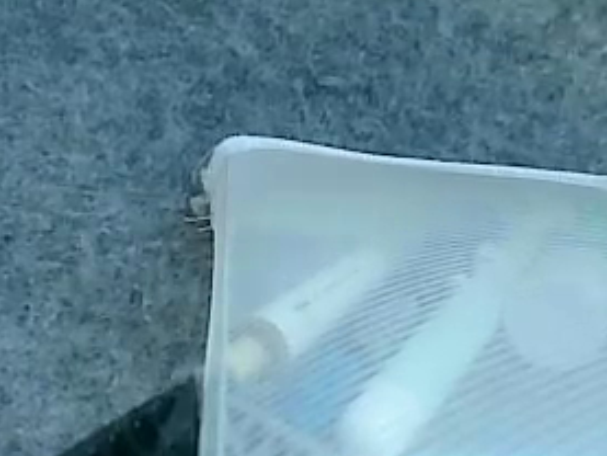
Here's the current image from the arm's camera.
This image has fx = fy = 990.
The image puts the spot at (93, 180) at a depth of 27.1 cm.
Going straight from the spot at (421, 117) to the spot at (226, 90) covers 5.5 cm.
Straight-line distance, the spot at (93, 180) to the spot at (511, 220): 11.3 cm.
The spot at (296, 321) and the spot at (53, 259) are 7.1 cm apart.
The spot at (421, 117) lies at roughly 28.2 cm from the camera.
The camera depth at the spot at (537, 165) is 28.2 cm.
